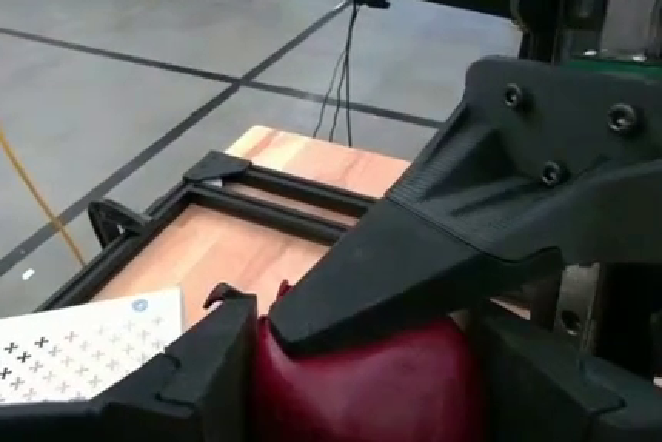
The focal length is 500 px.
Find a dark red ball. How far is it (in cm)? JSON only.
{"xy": [364, 410], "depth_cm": 7.6}
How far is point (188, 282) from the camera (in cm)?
48.3
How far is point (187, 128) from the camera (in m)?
2.355
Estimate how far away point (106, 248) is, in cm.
50.1
